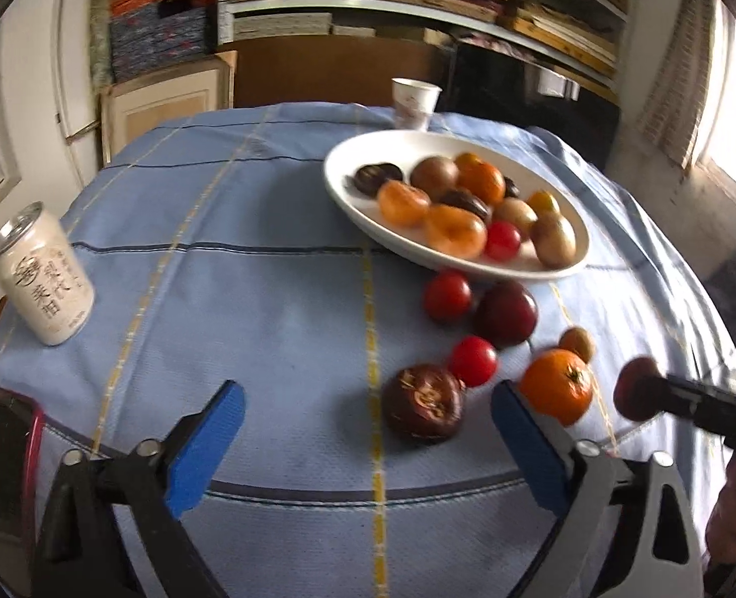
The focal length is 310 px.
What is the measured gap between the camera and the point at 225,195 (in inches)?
10.53

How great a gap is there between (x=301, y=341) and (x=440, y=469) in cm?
10.3

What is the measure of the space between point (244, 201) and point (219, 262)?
83mm

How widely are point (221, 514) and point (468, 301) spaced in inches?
6.87

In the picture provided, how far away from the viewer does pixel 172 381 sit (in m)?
0.14

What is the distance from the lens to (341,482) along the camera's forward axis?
12.5 centimetres

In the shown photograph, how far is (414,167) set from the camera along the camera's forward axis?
0.825 feet

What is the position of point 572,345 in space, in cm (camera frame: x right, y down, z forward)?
(13.3, 3.0, 16.7)

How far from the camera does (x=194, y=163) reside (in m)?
0.32

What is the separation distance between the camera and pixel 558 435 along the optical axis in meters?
0.07

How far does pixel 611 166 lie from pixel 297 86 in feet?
5.31

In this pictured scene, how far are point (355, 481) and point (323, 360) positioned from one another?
0.07 meters

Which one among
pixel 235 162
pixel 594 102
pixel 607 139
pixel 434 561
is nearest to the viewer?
pixel 434 561

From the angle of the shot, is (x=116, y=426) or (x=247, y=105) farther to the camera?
(x=247, y=105)

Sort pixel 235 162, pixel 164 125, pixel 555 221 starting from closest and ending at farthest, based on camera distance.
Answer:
pixel 555 221
pixel 235 162
pixel 164 125

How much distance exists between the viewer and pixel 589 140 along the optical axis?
1.09m

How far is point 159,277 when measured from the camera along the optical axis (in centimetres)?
19.3

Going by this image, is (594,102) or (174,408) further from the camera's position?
(594,102)

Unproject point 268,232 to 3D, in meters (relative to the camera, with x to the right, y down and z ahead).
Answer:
(-0.079, -0.053, 0.235)

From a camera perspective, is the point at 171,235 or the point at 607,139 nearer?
the point at 171,235

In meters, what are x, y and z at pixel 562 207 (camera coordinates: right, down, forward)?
(0.209, -0.098, 0.275)

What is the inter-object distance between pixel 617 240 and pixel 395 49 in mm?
1129

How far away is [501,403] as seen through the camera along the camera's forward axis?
9.6 cm
